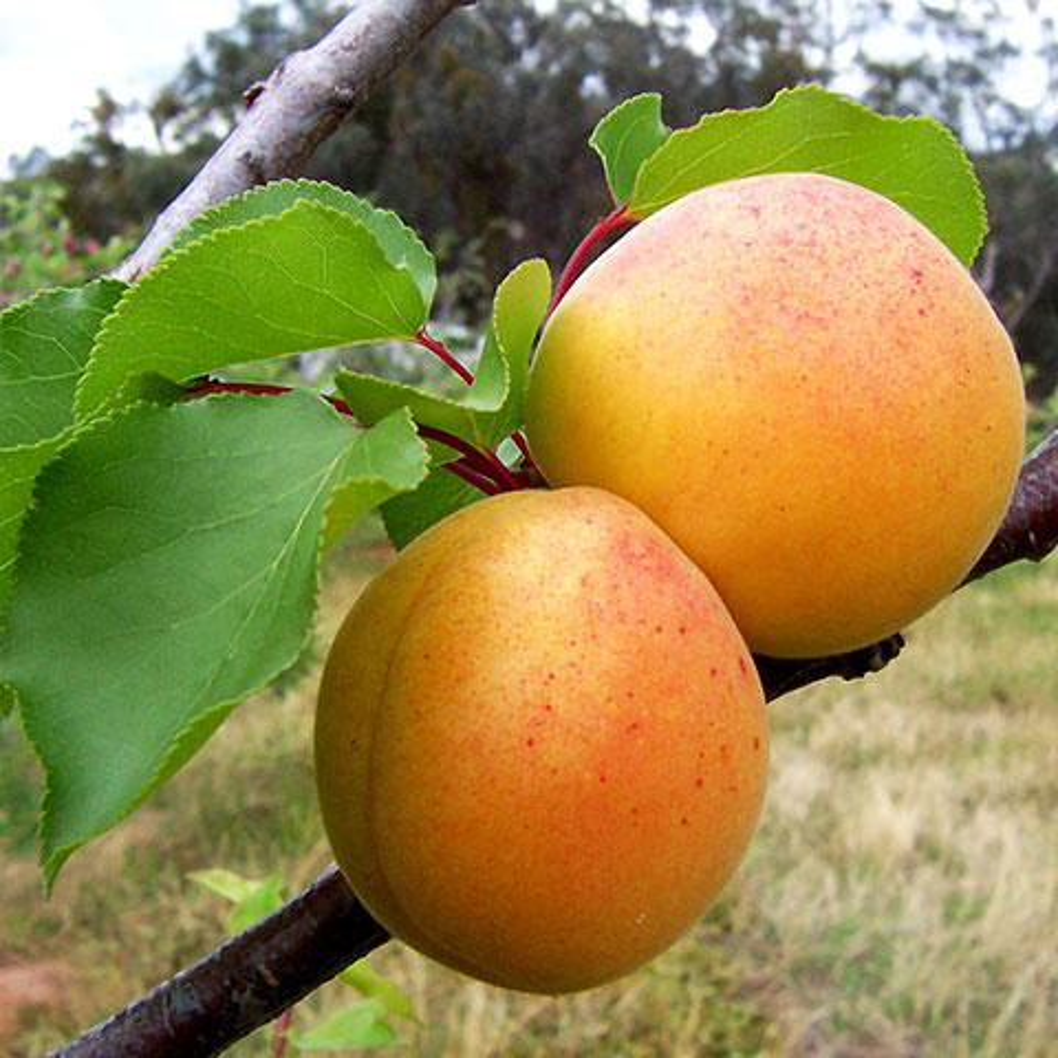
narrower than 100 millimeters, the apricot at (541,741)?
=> yes
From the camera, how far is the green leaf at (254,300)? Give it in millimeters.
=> 192
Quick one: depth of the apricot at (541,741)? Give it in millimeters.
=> 185
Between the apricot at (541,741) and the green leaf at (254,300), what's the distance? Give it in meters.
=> 0.056
